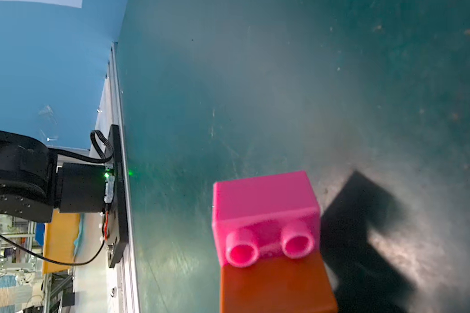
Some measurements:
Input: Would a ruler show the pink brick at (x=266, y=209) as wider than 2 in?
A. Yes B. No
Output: B.
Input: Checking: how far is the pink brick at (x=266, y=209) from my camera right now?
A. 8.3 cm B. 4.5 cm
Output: A.
